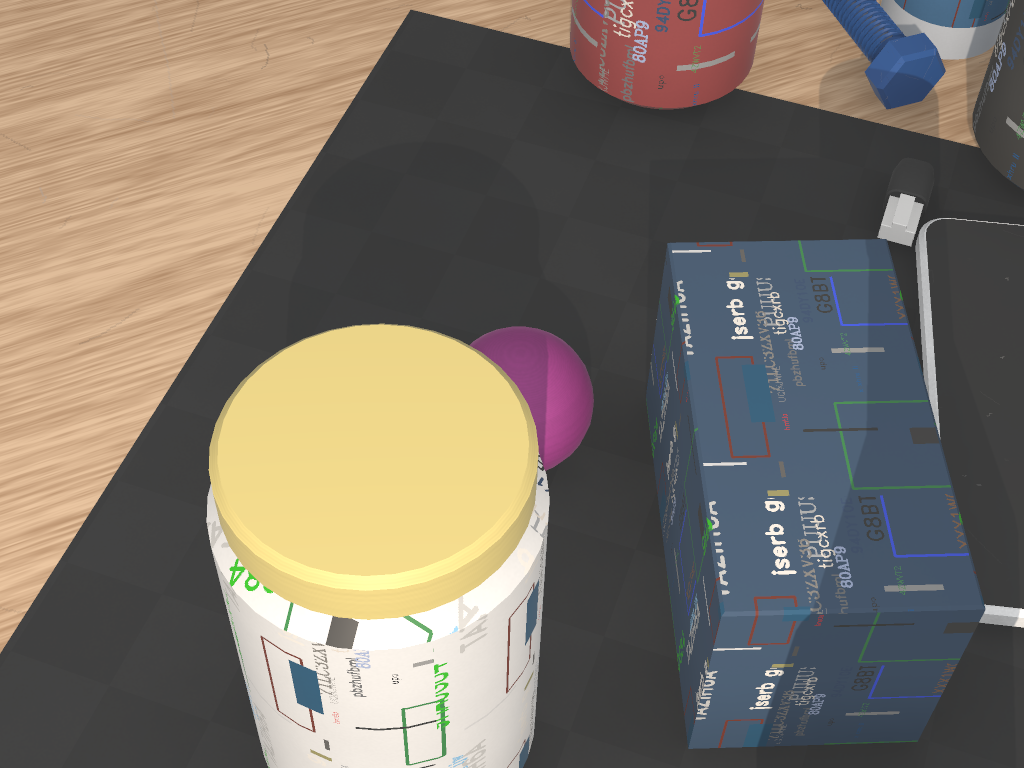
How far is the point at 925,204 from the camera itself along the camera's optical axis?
519 millimetres

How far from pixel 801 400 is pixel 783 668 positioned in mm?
67

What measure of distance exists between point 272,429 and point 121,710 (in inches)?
5.41

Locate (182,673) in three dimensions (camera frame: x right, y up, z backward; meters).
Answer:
(-0.090, -0.079, -0.415)

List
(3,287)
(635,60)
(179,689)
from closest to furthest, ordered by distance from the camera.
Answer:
(179,689) < (3,287) < (635,60)

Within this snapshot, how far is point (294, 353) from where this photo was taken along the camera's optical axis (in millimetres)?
322

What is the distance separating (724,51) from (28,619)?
301 mm

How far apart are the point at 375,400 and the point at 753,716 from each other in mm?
143

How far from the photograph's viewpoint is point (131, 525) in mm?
444

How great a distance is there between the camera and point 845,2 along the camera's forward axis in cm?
57.5

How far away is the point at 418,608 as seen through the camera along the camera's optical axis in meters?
0.297

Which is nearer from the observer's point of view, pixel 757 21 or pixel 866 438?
pixel 866 438

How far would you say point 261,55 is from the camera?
577 mm

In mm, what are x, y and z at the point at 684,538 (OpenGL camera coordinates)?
(45, -41, -402)

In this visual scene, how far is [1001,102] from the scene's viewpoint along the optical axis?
1.712ft

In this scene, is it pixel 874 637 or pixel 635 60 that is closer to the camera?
pixel 874 637

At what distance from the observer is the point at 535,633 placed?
34.5 cm
